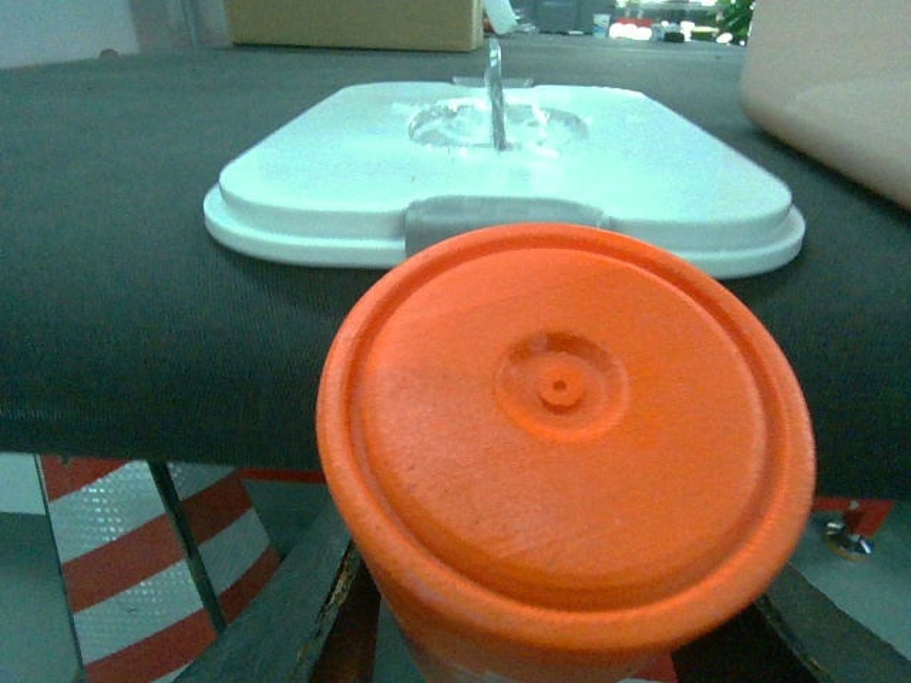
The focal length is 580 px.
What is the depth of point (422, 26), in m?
1.013
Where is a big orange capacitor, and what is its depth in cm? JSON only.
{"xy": [570, 441], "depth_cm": 6.0}
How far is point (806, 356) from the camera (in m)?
0.166
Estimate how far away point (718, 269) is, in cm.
18.6
